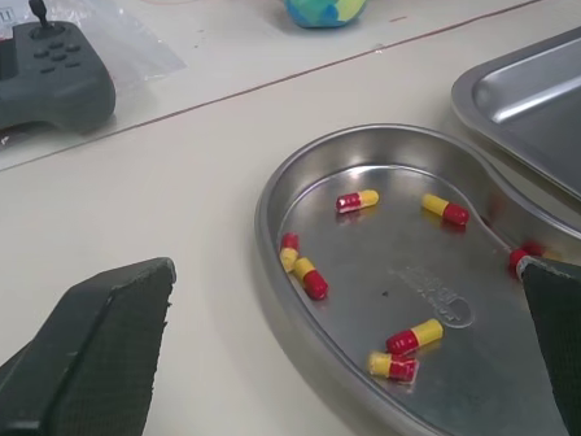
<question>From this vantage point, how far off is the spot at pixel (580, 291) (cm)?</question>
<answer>7.8 cm</answer>
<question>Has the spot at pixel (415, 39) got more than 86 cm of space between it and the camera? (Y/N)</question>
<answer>N</answer>
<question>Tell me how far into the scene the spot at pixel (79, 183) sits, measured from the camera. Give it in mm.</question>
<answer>268 mm</answer>
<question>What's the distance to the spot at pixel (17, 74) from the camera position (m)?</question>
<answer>0.275 m</answer>
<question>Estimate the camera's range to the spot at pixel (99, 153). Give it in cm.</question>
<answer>28.7 cm</answer>
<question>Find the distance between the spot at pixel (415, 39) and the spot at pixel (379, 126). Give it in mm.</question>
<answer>148 mm</answer>
